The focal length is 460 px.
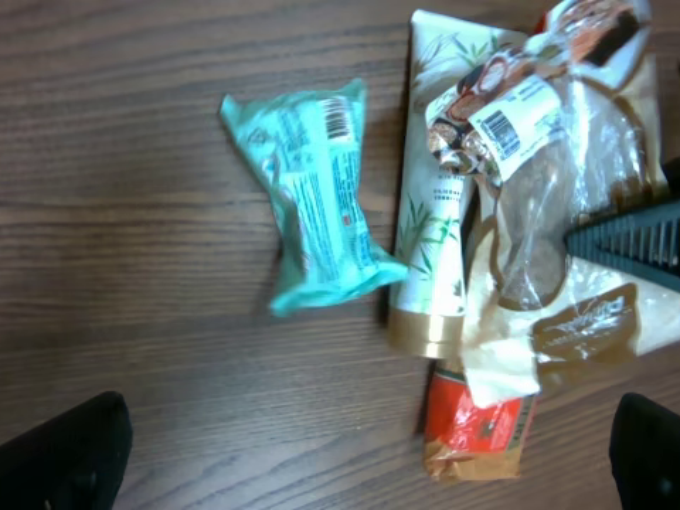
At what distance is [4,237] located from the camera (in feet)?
0.807

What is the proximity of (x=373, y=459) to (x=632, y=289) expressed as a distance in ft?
0.693

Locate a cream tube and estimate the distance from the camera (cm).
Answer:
(435, 213), 26.4 cm

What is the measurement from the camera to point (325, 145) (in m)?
0.256

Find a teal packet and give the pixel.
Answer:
(312, 191)

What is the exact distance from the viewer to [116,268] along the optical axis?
0.262 m

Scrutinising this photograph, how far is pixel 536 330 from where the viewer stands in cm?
29.7

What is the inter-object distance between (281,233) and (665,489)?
22.3 centimetres

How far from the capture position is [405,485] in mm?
333

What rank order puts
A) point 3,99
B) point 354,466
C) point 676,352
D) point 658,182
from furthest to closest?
point 676,352 → point 354,466 → point 658,182 → point 3,99

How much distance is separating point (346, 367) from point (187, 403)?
0.101 m

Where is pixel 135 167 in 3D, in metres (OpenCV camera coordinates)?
(-0.112, -0.048, 0.258)

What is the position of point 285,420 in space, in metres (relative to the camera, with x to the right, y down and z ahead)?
(-0.035, 0.108, 0.301)

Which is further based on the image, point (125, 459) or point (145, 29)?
point (145, 29)

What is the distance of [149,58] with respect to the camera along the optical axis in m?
0.252

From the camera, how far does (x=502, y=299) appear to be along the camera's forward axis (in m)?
0.291

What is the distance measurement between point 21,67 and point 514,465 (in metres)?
0.392

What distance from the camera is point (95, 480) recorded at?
0.086 metres

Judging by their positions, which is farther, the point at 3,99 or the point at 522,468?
the point at 522,468
